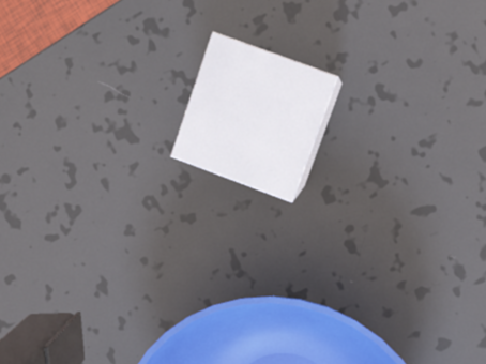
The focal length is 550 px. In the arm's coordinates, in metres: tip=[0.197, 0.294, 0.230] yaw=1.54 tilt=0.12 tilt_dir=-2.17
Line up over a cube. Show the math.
Cube: at (256, 117)
Going straight down, the gripper lands at: (334, 207)
Offset right in the image ≈ -0.031 m
Offset up in the image ≈ 0.050 m
Image right, in the arm's axes = (cos(yaw), sin(yaw)) = (cos(1.54), sin(1.54)) = (0.031, 1.000)
Image up, in the arm's axes = (-sin(yaw), cos(yaw)) = (-1.000, 0.031)
Move = offset right · image right + offset up · image up = -0.031 · (0.031, 1.000) + 0.050 · (-1.000, 0.031) = (-0.051, -0.029) m
Goal = tip + move = (0.197, 0.294) + (-0.051, -0.029) = (0.146, 0.265) m
Length of the move = √((-0.051)² + (-0.029)²) = 0.059 m
Already lined up (within 0.02 m)? 0.059 ≥ 0.02, so no
